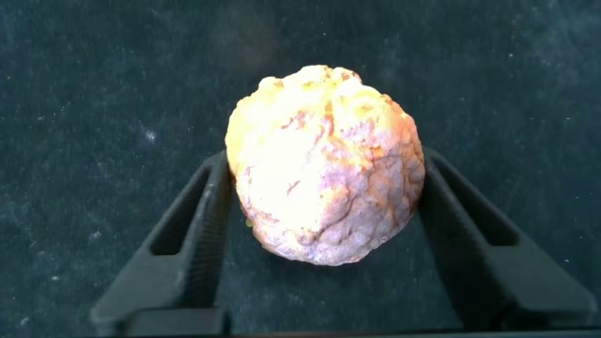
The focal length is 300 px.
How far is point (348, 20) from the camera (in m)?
0.159
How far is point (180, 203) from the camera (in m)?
0.095
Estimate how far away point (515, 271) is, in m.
0.070
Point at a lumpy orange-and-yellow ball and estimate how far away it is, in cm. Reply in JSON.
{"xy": [324, 145], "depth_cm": 8.8}
